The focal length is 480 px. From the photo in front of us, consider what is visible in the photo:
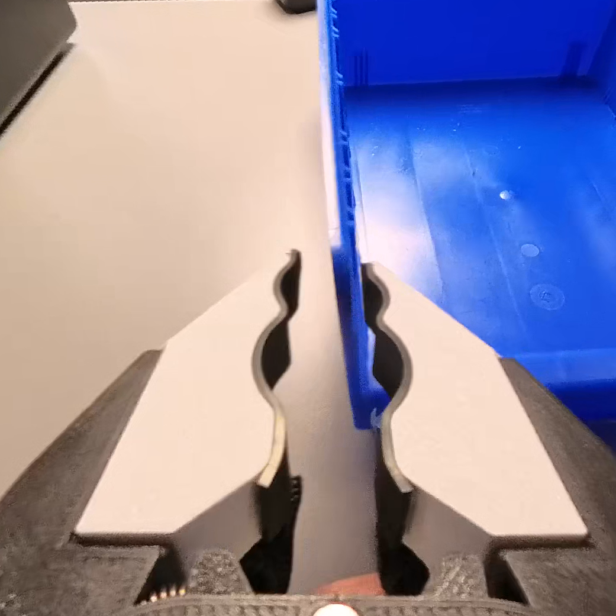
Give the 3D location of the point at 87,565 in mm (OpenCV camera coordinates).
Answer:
(-27, 32, 62)

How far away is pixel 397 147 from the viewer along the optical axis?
306mm

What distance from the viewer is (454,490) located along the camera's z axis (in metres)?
0.069

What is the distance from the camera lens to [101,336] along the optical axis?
9.42 inches

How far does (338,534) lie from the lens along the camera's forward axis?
177 mm

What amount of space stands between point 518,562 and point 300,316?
0.182 metres

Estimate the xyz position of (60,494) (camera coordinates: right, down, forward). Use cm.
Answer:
(-3.5, 2.6, 7.0)

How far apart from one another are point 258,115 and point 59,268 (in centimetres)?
17.1

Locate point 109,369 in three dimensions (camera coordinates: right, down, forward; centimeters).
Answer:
(-9.1, 2.8, 22.8)

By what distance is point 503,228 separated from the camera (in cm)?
25.7

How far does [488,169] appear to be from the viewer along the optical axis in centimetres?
28.7

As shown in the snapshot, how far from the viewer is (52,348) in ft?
0.781

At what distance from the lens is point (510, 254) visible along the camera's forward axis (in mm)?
246

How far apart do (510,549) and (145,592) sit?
0.047 metres

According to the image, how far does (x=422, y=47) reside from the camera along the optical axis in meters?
0.330

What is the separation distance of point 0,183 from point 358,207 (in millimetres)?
230
